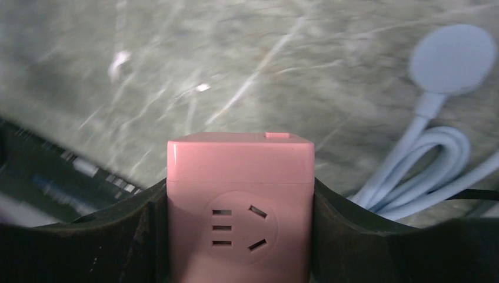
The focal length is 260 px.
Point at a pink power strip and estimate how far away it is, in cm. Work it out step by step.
Position in the image: (239, 180)
Edge pixels: (168, 207), (312, 207)
Span in the image = 312 − 168 = 144 px
Actual span ≈ 5.7 cm
Distance = focal length × actual span ÷ span in the image = 260 × 5.7 ÷ 144 = 10.3 cm
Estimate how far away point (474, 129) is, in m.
0.171
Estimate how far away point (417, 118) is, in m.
0.149
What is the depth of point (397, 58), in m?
0.168
